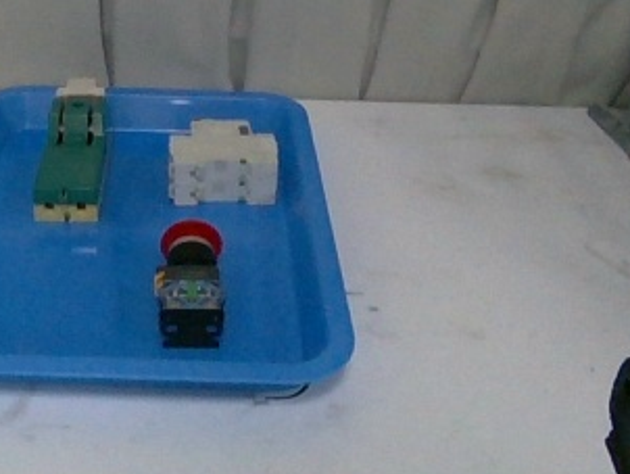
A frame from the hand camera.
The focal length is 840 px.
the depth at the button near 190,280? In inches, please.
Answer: 18.5 inches
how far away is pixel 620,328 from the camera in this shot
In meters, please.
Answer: 0.533 meters
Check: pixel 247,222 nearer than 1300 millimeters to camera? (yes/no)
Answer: yes
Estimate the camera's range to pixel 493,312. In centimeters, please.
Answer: 53.3 centimeters
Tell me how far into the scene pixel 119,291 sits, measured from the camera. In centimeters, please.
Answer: 50.3 centimeters
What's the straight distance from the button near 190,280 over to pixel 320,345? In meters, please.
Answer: 0.080 meters
